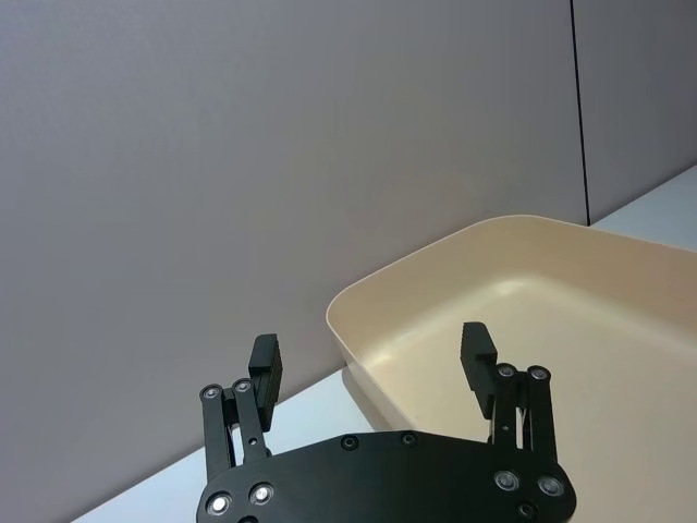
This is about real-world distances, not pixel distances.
distance between the point at (172,21) and the point at (170,399) - 295 millimeters.
estimated depth of the point at (5,217) - 281 millimeters.
sensor-to-point at (112,236) distance - 313 millimeters.
camera range gap the point at (614,32) over the point at (170,399) - 128 millimeters.
farther one between the point at (172,21) and the point at (159,351) - The point at (159,351).
range to the point at (83,268) - 309 millimeters.
measured distance the point at (614,32) to the point at (5,217) - 620 millimeters.
